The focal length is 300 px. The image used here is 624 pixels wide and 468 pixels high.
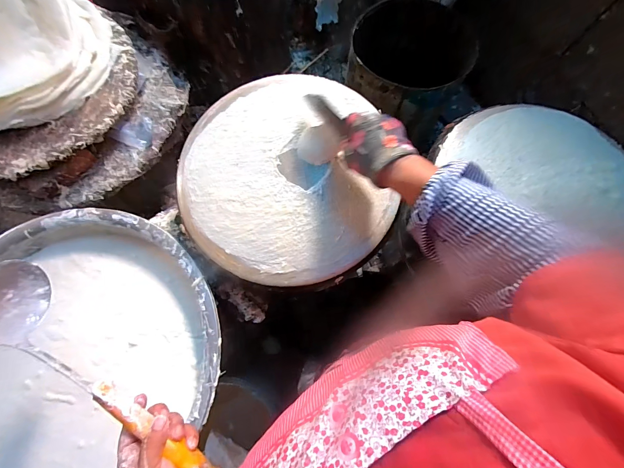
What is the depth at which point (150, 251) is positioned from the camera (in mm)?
562

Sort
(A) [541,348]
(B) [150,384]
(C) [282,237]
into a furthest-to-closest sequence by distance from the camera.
1. (B) [150,384]
2. (C) [282,237]
3. (A) [541,348]

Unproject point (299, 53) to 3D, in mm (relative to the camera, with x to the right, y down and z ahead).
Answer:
(-47, -668, 1101)

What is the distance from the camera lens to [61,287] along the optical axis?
56.6cm

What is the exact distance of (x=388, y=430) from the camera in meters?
0.206

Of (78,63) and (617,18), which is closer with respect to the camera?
(78,63)

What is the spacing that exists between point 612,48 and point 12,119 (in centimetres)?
127.7

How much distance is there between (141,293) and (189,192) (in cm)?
22.8

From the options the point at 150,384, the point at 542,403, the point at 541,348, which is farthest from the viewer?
the point at 150,384

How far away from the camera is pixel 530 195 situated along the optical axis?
496 mm

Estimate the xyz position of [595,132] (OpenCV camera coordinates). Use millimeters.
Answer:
(514, -184, 550)

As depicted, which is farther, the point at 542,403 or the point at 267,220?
the point at 267,220

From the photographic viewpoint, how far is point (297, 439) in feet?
0.798

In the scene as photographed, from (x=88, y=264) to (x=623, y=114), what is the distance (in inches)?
49.07

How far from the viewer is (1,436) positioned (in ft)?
1.679

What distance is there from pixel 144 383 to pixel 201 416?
0.150 meters

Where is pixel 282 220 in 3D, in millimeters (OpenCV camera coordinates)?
(-48, -22, 483)

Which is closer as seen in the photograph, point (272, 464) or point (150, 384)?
point (272, 464)

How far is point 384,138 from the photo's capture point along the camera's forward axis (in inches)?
14.76

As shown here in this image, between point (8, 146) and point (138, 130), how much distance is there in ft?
0.722

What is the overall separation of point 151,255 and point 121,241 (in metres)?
0.066

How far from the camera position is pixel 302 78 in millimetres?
554

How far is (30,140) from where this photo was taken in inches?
21.98
